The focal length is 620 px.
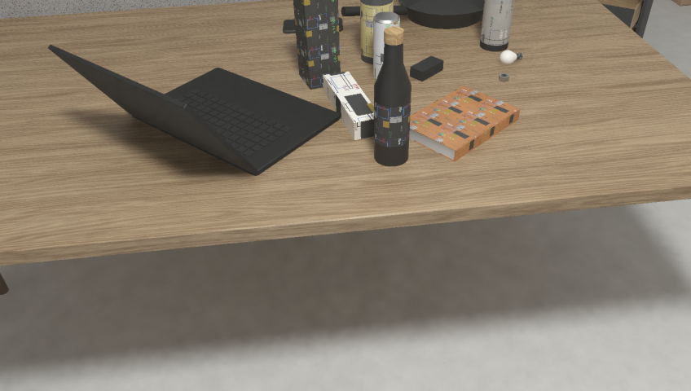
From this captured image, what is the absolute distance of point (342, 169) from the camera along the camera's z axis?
1.053m

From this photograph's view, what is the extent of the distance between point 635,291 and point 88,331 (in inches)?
55.57

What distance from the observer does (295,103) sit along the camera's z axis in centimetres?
120.8

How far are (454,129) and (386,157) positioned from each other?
145 mm

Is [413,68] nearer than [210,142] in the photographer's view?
No

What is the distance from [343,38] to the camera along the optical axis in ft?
4.820

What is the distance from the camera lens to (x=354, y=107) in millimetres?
1140

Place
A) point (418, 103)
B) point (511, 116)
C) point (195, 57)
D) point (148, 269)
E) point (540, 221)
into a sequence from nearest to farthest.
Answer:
1. point (511, 116)
2. point (418, 103)
3. point (195, 57)
4. point (148, 269)
5. point (540, 221)

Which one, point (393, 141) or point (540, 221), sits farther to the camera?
point (540, 221)

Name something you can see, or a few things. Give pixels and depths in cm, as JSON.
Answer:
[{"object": "laptop", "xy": [225, 106], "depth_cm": 120.6}, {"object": "box", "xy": [350, 103], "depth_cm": 115.0}, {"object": "book", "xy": [460, 122], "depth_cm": 111.6}, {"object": "block", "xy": [426, 68], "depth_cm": 128.2}]

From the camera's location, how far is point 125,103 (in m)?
1.118

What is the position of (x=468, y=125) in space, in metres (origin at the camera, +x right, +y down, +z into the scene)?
(0.220, -0.124, 1.106)

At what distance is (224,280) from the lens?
5.546ft

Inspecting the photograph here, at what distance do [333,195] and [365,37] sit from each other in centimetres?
47.9

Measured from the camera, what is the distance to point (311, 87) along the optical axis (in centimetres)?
127.2

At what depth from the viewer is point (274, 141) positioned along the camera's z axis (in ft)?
3.625

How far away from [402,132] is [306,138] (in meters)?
0.190

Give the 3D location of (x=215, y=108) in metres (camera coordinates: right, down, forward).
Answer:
(-0.252, -0.168, 1.201)
